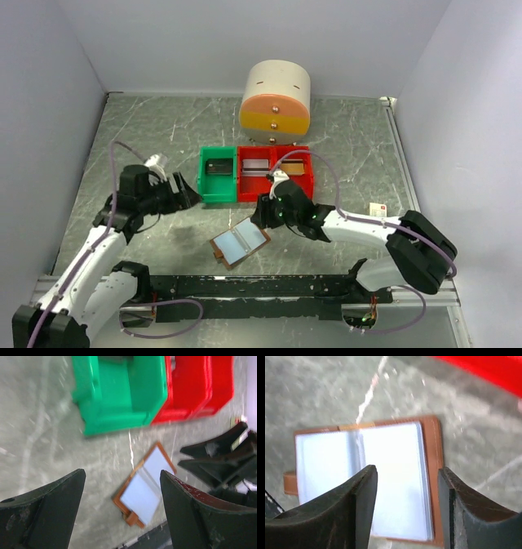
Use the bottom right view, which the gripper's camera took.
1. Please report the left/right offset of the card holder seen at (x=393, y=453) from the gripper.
1.5 centimeters to the left
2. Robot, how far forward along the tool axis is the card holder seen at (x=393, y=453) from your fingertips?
about 3.5 centimeters
